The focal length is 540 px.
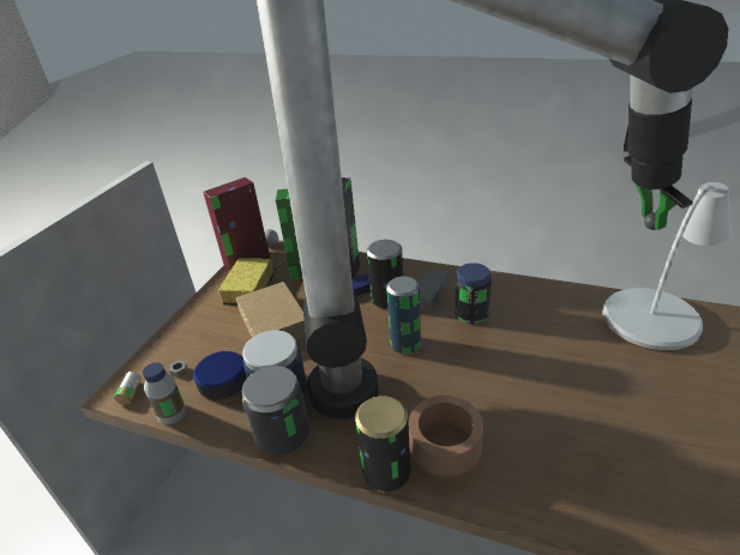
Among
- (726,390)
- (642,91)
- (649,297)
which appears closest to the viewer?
(642,91)

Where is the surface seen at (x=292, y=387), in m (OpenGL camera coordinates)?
(-0.108, -0.152, -0.740)

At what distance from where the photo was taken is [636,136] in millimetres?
654

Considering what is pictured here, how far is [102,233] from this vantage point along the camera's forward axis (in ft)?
3.88

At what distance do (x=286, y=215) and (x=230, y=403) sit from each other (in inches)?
14.81

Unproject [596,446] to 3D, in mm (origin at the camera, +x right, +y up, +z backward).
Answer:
(318, -238, -750)

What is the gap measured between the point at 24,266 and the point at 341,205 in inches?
28.52

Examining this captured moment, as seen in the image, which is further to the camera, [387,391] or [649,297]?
[649,297]

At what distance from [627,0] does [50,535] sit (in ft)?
5.54

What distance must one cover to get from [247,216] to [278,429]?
0.53 metres

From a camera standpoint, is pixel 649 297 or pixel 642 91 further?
pixel 649 297

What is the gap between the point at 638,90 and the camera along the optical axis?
614mm

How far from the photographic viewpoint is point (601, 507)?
2.221 ft

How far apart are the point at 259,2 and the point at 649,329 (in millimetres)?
782

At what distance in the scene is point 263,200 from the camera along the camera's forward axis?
2.88 meters

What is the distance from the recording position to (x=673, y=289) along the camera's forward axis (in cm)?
202.1

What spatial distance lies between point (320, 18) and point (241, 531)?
1266mm

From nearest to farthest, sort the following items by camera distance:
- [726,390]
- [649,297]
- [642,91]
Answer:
[642,91] → [726,390] → [649,297]

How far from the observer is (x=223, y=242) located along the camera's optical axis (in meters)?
1.12

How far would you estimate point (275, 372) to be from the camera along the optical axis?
2.518ft

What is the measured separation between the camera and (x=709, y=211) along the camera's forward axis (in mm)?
871

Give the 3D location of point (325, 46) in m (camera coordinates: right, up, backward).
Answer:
(-0.046, 0.237, -0.552)
